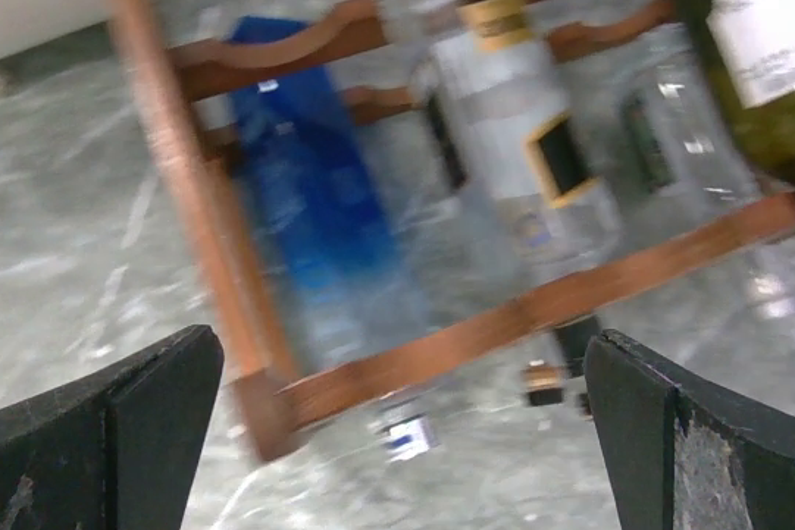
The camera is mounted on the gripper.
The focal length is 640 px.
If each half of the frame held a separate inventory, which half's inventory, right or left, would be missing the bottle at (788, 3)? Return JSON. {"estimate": "left"}
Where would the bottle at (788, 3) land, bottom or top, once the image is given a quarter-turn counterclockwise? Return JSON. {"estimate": "top"}
